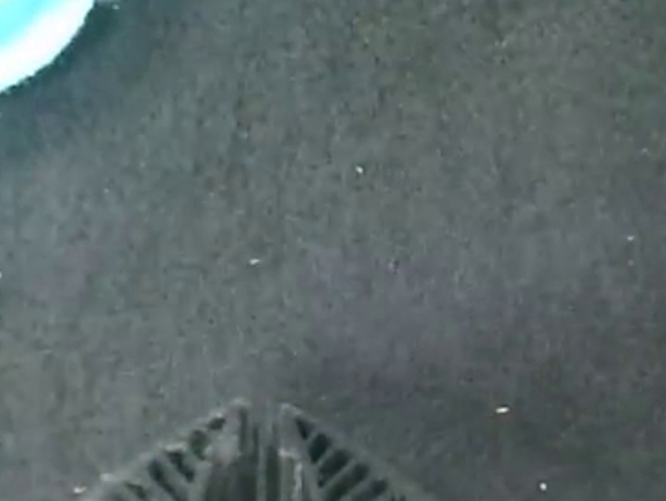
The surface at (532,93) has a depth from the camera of 143 mm.
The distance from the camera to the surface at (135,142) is 141 mm.
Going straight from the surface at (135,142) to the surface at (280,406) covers 51 mm.
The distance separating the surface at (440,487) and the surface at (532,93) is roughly 67 mm.
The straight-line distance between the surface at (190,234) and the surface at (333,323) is 28 mm.
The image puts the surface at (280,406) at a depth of 136 mm.
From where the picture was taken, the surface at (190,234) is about 139 mm away.
